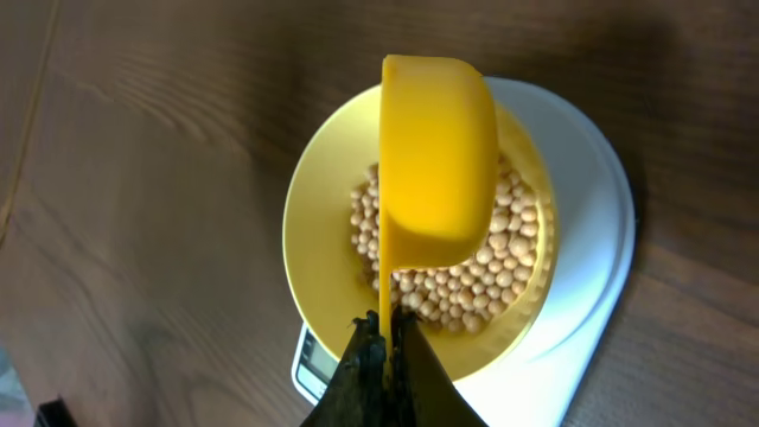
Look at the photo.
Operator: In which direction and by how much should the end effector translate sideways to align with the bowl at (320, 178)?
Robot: left by 3cm
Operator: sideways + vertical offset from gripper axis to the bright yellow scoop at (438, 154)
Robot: right by 2cm, up by 4cm
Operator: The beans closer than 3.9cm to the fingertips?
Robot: nope
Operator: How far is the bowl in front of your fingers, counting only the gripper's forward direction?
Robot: approx. 11cm
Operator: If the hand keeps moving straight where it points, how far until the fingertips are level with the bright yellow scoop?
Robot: approx. 2cm
